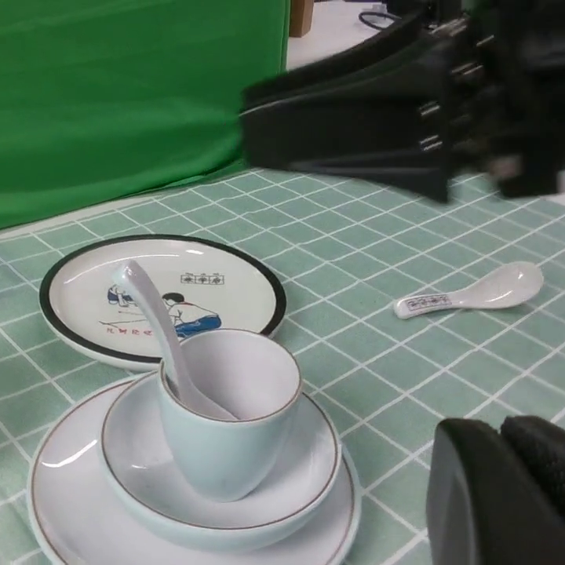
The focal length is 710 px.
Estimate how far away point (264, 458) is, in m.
0.36
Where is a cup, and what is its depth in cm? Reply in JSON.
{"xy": [242, 367], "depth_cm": 38.9}
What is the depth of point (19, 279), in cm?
59.1
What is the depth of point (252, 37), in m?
0.79
